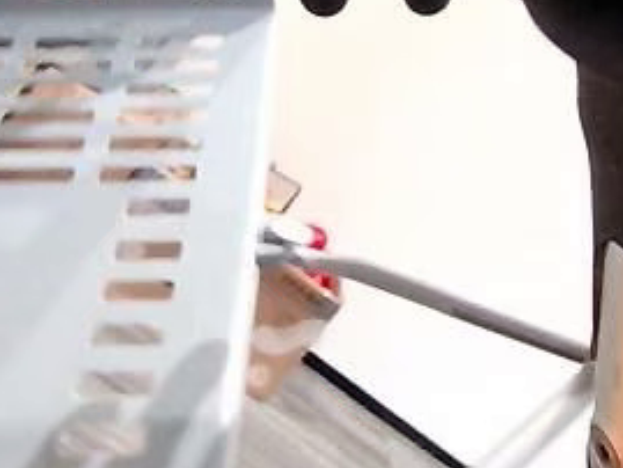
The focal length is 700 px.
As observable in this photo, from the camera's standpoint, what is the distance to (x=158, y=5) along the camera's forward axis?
11.11 inches

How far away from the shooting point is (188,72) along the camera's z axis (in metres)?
0.26

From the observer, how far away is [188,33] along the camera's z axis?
27.2 cm

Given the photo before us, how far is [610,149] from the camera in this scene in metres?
0.08

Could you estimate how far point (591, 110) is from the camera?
0.255 feet

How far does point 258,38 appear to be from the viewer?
0.862 ft
